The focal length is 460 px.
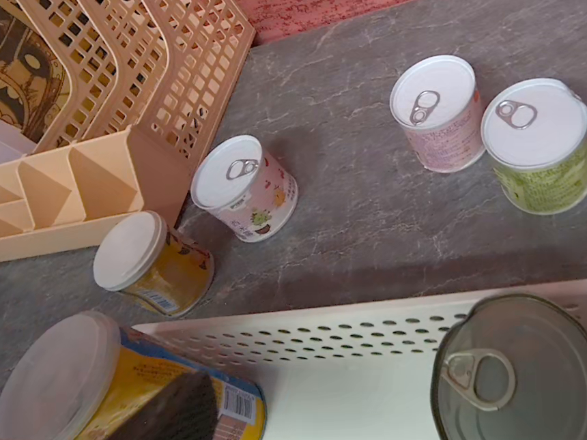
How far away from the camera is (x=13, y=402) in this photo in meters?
0.303

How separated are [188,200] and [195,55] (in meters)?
0.170

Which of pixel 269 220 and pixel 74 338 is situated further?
pixel 269 220

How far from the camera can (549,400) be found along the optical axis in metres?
0.177

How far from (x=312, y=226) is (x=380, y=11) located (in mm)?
291

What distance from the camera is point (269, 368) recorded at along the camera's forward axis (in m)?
0.391

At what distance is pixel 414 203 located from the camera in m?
0.391

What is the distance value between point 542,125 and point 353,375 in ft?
0.703

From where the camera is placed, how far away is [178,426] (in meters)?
0.102

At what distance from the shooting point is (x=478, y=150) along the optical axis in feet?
1.203

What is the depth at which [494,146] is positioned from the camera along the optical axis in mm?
301

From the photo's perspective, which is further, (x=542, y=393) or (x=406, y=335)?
(x=406, y=335)

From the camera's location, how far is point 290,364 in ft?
1.254

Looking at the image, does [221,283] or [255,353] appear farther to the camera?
[221,283]

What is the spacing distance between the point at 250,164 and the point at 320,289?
12.3cm

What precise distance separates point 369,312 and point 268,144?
30.5 cm

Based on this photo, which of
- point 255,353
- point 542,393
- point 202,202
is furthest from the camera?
point 202,202

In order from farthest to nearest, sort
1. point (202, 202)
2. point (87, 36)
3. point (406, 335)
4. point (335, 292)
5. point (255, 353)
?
1. point (87, 36)
2. point (202, 202)
3. point (335, 292)
4. point (255, 353)
5. point (406, 335)

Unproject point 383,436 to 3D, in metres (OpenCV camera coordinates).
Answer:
(0.062, 0.130, 0.320)

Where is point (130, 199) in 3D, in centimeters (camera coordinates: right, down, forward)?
(-18.0, -2.9, 61.3)

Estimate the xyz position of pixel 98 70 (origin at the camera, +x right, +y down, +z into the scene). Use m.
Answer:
(-0.251, -0.193, 0.687)

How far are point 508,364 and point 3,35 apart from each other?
0.667m

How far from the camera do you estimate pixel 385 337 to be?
300 millimetres
